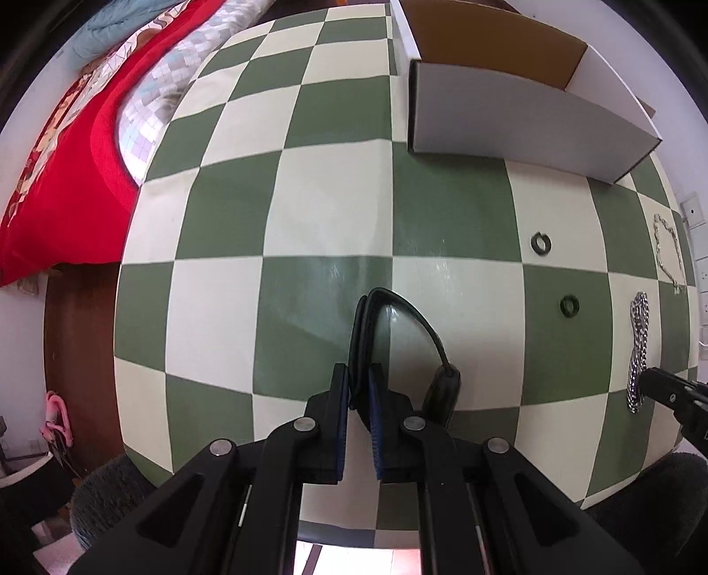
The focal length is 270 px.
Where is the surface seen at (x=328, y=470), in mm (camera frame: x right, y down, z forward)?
(-8, 47, 63)

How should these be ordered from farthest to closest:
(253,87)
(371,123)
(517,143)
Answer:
(253,87), (371,123), (517,143)

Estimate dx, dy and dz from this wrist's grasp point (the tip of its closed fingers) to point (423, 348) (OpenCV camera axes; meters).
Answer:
(0.035, -0.010, 0.005)

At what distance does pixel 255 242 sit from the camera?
156mm

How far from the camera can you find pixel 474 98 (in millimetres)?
99

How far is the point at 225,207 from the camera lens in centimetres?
16.3

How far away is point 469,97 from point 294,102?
141mm

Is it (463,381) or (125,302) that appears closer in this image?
(463,381)

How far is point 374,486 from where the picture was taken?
0.413ft

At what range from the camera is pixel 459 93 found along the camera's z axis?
0.097 m

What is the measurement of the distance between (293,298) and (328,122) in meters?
0.129

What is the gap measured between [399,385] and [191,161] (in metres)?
0.232

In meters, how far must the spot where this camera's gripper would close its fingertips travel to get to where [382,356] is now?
0.016

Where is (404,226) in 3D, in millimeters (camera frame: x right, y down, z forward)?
(27, -41, 146)

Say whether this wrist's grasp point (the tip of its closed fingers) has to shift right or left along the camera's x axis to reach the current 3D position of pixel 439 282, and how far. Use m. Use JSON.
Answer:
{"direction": "right", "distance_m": 0.044}

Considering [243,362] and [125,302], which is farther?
[125,302]

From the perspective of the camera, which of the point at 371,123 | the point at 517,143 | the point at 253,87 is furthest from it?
the point at 253,87

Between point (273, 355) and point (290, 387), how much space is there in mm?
20

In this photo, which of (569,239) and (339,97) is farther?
(339,97)

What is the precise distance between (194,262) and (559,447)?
269mm

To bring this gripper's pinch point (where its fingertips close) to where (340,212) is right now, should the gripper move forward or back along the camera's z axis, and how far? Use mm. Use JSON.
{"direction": "forward", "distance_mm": 21}

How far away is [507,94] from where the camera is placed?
9.0cm

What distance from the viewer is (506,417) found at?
4.85 inches

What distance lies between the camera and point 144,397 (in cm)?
15.1

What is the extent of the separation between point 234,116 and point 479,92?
19.5cm

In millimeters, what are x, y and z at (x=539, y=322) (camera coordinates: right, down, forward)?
(104, 13, 128)

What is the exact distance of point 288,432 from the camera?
7.4 centimetres
